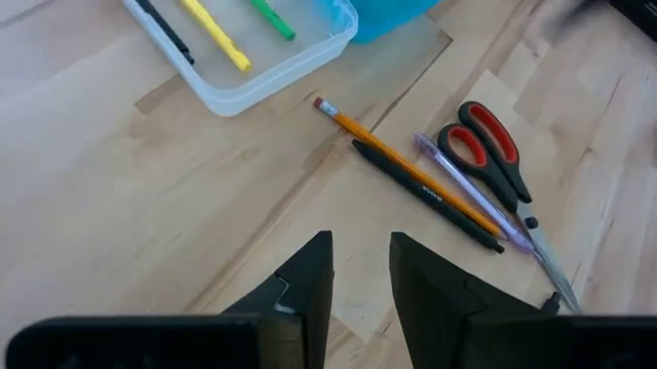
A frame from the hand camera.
If a hook dragged the dark pen at pixel (169,31) horizontally until it reached the nearer side edge of the picture, would it move right or left?

Left.

Pushing the orange pencil at pixel (413,170) in a straight line until it touches the dark pen at pixel (169,31): which way does the orange pencil at pixel (413,170) travel in the camera's view, right or left?

Left.

To back away from the purple pen at pixel (472,192), should the gripper move toward the left or right side of the image?

Left.

During a right-to-left gripper sweep in the camera's view, is the purple pen at pixel (472,192) reached before or after the gripper's present spot?

Before.

